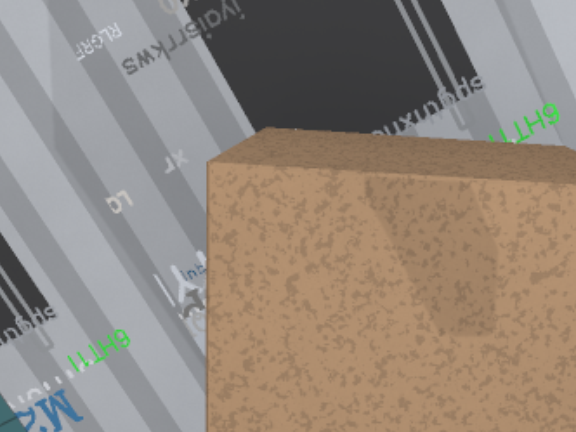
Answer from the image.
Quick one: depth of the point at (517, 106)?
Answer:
0.220 metres
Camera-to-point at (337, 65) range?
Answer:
0.224 metres
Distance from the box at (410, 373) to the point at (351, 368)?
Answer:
0.013 metres
